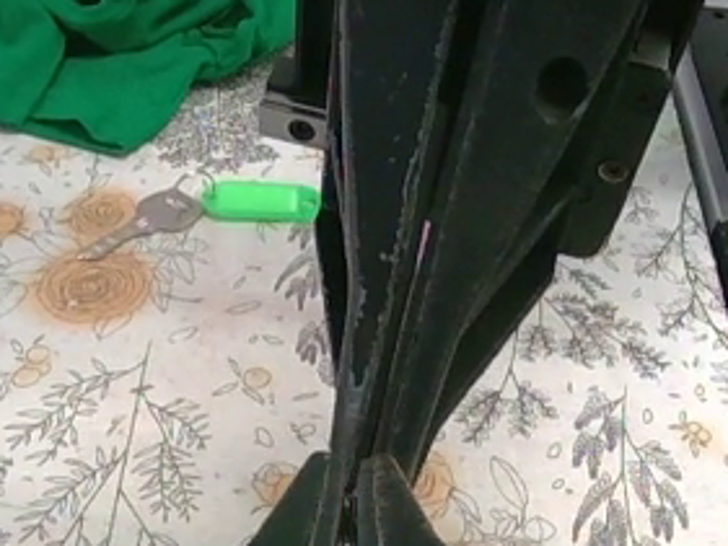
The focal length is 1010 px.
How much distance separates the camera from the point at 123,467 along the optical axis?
0.308 metres

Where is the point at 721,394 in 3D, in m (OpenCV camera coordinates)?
(0.122, 0.042, 0.340)

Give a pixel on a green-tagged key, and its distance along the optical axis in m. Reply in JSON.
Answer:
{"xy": [224, 203], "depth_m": 0.402}

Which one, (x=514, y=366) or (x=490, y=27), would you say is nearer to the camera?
(x=490, y=27)

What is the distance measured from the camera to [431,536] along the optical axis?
4.27 inches

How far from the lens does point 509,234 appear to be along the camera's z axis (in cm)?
15.7

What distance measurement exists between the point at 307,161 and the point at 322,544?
33.6 centimetres

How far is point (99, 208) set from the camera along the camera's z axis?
1.319 ft

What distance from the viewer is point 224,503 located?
0.982 ft

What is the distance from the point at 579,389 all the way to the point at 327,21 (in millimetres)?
185

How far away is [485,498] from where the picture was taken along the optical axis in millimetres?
304

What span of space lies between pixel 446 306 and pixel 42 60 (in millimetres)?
348

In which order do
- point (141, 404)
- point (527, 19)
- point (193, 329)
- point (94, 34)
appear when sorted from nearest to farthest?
1. point (527, 19)
2. point (141, 404)
3. point (193, 329)
4. point (94, 34)

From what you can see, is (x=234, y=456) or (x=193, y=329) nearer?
(x=234, y=456)

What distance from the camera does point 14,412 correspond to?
0.323 metres

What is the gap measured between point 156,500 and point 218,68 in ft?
0.764

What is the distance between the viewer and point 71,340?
348mm

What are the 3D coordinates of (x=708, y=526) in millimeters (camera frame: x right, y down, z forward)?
(104, 77, 299)
